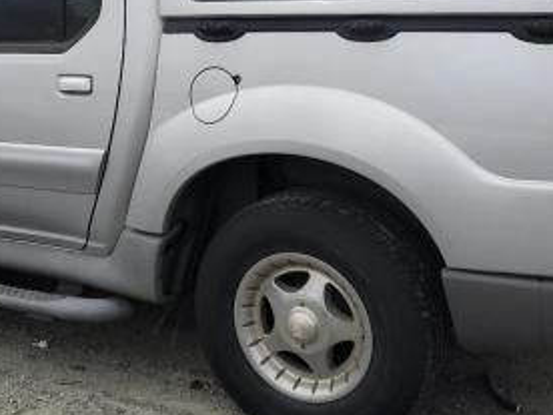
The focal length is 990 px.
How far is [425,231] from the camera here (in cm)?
295

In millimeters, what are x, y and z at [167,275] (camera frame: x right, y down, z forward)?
(-371, 229, 3363)

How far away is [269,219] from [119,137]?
1.96 ft

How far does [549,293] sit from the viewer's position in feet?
9.06

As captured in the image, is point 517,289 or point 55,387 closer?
point 517,289

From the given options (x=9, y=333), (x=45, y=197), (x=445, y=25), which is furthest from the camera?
(x=9, y=333)

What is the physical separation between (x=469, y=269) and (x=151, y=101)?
44.6 inches

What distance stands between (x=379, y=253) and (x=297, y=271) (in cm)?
31

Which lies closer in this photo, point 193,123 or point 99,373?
point 193,123

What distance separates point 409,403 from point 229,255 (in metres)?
0.70

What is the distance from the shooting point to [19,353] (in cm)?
393

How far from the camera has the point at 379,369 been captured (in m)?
2.99

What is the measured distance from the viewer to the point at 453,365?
12.4 ft

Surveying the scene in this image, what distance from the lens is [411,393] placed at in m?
3.00

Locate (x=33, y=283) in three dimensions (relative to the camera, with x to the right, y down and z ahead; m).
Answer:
(-0.99, 0.31, 3.99)

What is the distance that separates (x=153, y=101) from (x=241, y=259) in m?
0.59

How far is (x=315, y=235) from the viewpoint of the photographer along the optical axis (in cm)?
296

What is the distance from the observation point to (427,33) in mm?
2769

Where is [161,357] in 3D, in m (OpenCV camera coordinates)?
(-0.45, 0.58, 3.89)

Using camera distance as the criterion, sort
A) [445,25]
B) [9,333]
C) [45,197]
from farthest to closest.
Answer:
[9,333] → [45,197] → [445,25]

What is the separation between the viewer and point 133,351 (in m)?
3.94

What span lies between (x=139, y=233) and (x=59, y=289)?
502 mm
